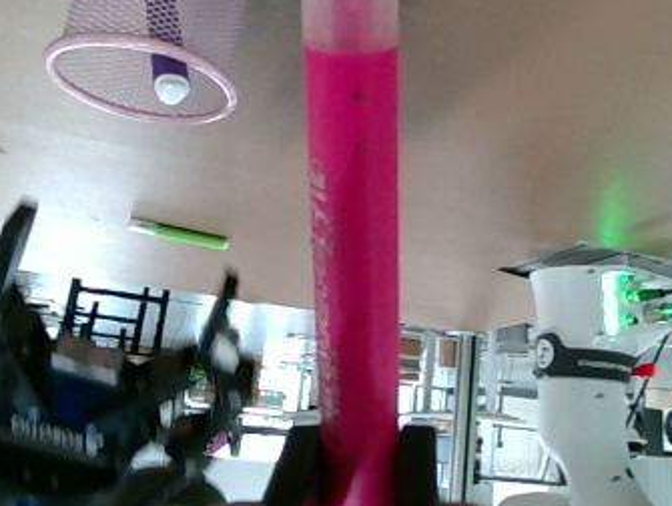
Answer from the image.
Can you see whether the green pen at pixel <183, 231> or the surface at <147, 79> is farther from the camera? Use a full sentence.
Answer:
In terms of distance to the camera, between the green pen at pixel <183, 231> and the surface at <147, 79> the larger belongs to the green pen at pixel <183, 231>.
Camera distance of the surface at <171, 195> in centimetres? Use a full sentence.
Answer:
Seen from the camera, the surface at <171, 195> lies at a depth of 90.4 cm.
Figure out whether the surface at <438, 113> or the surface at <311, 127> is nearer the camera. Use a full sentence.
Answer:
The surface at <311, 127> and the surface at <438, 113> differ in depth, and the closer of them is the surface at <311, 127>.
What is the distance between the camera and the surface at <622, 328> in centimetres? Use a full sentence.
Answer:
The camera depth at the surface at <622, 328> is 96.5 cm.
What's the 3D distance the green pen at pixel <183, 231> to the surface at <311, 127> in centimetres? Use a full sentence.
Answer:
Measured in 3D, the distance from the green pen at pixel <183, 231> to the surface at <311, 127> is 95.3 cm.
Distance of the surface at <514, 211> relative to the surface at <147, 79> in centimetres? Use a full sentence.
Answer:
The distance from the surface at <147, 79> to the surface at <514, 211> is 50.6 cm.
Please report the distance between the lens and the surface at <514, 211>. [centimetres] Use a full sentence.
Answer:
The z-distance from the camera to the surface at <514, 211> is 81.8 cm.
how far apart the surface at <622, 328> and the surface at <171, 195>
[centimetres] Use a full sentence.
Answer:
The 3D distance between the surface at <622, 328> and the surface at <171, 195> comes to 57.6 cm.
